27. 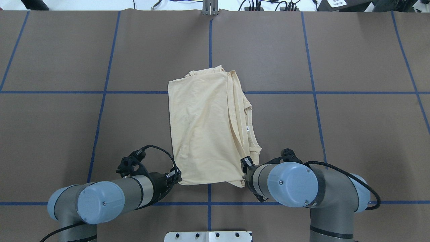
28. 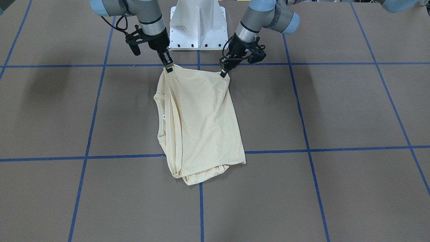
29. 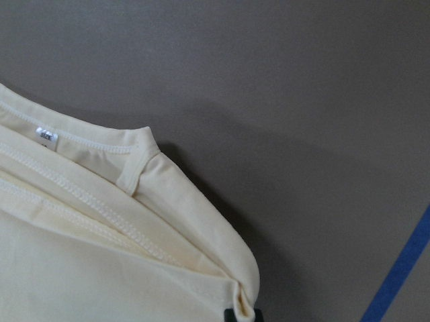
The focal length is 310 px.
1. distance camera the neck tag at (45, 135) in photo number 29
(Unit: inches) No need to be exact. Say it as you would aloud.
nine inches
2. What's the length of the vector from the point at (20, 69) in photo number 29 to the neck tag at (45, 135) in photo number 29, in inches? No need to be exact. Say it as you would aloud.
two inches
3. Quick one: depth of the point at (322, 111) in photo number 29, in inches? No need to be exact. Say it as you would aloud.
eight inches
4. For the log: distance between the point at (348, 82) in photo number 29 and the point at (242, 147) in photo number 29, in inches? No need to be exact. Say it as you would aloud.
three inches
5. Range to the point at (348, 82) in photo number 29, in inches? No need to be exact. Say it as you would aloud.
seven inches
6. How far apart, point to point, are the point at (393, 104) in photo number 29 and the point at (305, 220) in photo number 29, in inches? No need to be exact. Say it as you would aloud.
three inches
